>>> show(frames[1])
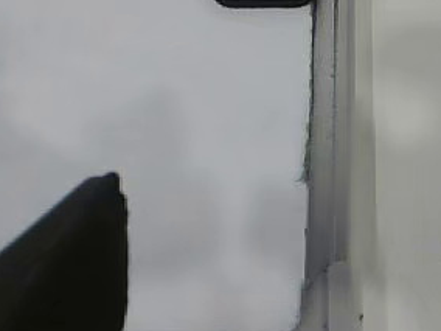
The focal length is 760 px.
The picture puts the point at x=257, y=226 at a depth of 0.32m.
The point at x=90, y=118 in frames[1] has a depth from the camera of 0.35m.
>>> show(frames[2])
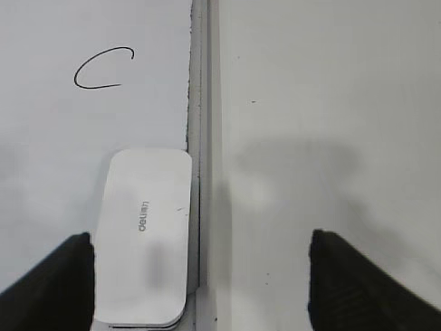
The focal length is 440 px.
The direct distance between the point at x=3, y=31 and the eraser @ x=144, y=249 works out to 0.31m.
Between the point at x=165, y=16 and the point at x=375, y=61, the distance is 0.22m.
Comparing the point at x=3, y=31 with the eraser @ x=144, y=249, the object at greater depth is the point at x=3, y=31.
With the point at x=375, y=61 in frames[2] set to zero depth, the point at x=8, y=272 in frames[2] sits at -0.16m.
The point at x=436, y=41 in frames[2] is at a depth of 0.48m.
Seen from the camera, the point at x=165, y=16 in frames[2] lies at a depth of 0.48m.
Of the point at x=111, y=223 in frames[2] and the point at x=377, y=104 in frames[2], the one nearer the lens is the point at x=111, y=223 in frames[2].
